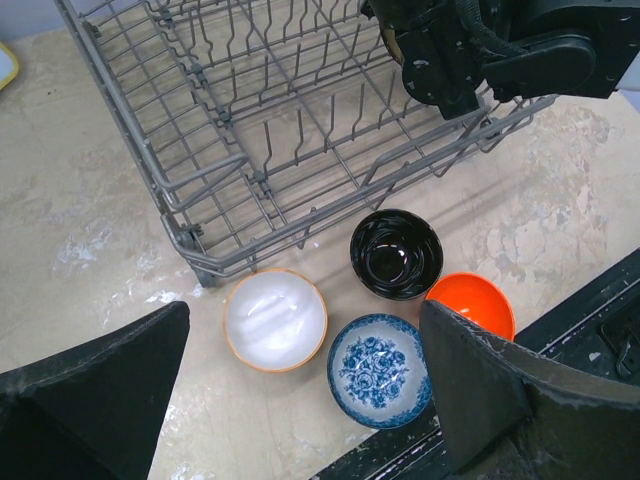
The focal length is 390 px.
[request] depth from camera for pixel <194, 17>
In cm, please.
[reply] 59.7 cm
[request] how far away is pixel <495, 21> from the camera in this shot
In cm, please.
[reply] 21.9 cm
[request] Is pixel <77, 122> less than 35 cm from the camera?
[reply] No
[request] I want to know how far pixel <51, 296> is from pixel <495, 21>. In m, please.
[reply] 0.510 m
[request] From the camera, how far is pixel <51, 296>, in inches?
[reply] 17.6 in
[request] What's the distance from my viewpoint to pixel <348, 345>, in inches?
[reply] 17.9 in
